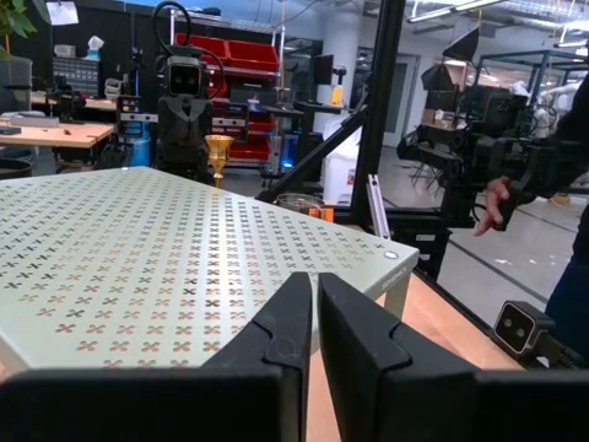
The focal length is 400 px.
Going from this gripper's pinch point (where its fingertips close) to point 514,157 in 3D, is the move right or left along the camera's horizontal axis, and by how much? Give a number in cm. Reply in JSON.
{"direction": "right", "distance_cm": 35.5}

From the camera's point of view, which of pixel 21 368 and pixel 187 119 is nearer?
pixel 21 368

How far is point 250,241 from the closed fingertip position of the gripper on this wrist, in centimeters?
15.1

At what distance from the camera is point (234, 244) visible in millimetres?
247

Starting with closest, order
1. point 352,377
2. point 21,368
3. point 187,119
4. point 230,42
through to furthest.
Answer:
point 352,377, point 21,368, point 187,119, point 230,42

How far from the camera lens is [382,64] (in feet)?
2.421

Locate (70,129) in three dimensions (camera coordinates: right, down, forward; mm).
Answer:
(-1260, -514, 2177)

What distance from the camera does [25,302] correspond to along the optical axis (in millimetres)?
157

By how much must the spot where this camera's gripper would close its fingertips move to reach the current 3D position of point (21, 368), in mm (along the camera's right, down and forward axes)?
(-96, 29, 17)

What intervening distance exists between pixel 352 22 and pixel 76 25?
3.160 meters

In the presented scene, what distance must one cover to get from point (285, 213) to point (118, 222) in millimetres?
130

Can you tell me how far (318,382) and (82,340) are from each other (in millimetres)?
263

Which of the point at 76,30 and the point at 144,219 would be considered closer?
the point at 144,219

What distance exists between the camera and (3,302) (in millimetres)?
154

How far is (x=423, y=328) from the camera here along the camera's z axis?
0.481 meters

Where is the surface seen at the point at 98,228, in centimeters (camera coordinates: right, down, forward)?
(-12.0, 0.5, 23.9)

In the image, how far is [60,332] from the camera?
0.468ft

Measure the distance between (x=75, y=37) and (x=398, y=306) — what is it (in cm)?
545.8

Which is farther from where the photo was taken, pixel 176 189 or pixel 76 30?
pixel 76 30

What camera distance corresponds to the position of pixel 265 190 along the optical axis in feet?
2.609

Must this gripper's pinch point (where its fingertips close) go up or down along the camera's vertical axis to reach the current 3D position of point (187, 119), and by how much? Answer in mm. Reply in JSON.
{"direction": "up", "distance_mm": 151}

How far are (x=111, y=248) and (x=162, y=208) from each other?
0.081 metres

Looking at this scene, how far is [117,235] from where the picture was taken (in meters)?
0.234

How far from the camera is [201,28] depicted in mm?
4539

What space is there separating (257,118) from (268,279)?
443.4cm

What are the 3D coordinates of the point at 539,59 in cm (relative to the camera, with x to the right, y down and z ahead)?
(275.0, -181.5, 454.8)

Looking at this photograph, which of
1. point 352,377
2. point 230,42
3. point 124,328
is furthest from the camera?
point 230,42
